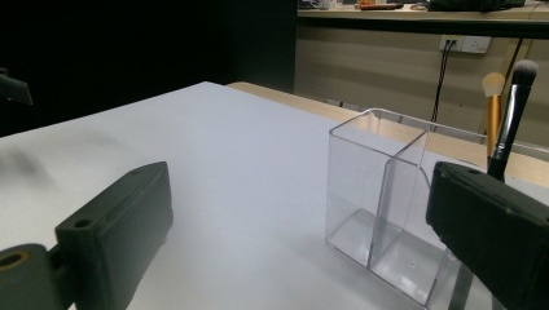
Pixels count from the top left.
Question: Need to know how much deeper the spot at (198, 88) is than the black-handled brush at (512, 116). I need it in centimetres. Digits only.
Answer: 47.0

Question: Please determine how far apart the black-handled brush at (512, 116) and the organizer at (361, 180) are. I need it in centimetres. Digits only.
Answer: 8.6

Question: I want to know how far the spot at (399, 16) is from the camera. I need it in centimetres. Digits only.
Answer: 117.0

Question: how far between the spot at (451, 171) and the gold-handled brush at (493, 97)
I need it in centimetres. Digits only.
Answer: 11.9

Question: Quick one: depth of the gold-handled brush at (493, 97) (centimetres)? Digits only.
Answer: 16.3

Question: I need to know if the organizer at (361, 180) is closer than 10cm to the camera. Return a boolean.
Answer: False

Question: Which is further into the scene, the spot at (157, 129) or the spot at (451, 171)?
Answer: spot at (157, 129)

